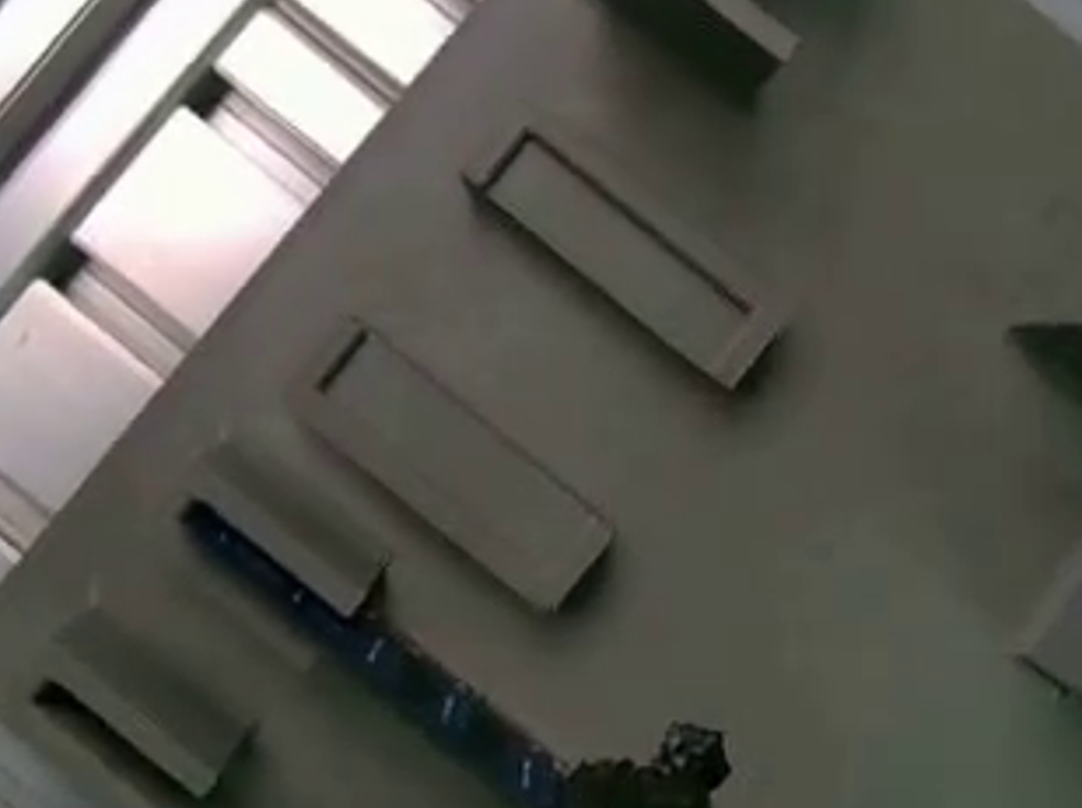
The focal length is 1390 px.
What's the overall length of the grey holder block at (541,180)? About 5.6 cm.
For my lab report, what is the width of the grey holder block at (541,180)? About 1.7 cm.
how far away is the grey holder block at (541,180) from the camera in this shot About 23.3 cm.
